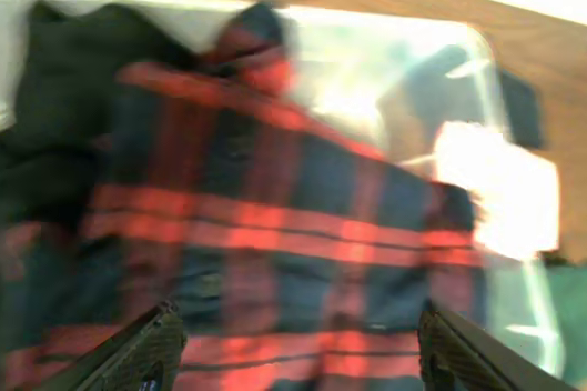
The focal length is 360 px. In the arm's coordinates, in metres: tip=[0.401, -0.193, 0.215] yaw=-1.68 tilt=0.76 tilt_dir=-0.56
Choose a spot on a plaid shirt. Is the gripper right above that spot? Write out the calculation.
Plaid shirt: at (266, 213)
Spot straight below the gripper: (214, 294)
Error right in the picture ≈ 0.026 m
Error up in the picture ≈ 0.043 m
Picture right, in the arm's axes = (cos(yaw), sin(yaw)) = (cos(-1.68), sin(-1.68)) = (-0.109, -0.994)
Picture up, in the arm's axes = (-sin(yaw), cos(yaw)) = (0.994, -0.109)
Move = error right · picture right + error up · picture up = 0.026 · (-0.109, -0.994) + 0.043 · (0.994, -0.109) = (0.040, -0.031) m
New position = tip + move = (0.401, -0.193) + (0.040, -0.031) = (0.441, -0.224) m
Length of the move = √(0.040² + (-0.031)²) = 0.051 m
Lined up (within 0.02 m)? 0.051 ≥ 0.02, so no
